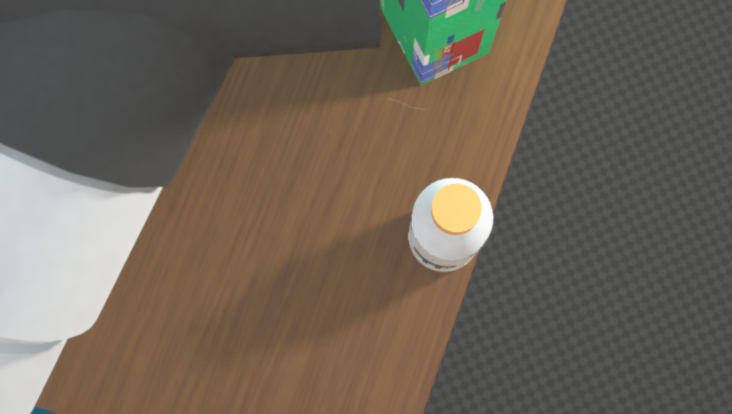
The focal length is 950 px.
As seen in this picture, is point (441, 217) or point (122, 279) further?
point (122, 279)

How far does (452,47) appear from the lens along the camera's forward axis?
0.660 meters

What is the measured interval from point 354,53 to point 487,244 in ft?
3.175

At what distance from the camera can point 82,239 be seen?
0.237 metres

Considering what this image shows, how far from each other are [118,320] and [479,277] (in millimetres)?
1019

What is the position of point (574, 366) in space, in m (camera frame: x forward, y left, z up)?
(1.607, -0.351, -0.270)

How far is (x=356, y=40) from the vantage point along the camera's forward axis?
0.760 ft

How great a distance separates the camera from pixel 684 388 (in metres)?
1.598

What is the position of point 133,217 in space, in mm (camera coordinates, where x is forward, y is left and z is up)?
(248, 60, -3)

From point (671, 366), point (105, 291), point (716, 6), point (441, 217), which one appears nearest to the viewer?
point (105, 291)

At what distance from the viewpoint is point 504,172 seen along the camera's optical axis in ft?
2.305

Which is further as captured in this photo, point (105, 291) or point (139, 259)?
point (139, 259)

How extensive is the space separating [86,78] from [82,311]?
0.068 meters

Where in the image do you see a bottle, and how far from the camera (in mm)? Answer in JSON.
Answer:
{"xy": [449, 224], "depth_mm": 571}

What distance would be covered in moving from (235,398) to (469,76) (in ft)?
0.958

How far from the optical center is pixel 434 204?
0.573 metres

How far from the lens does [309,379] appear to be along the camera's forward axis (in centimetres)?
67.9

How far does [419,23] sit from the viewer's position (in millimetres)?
613
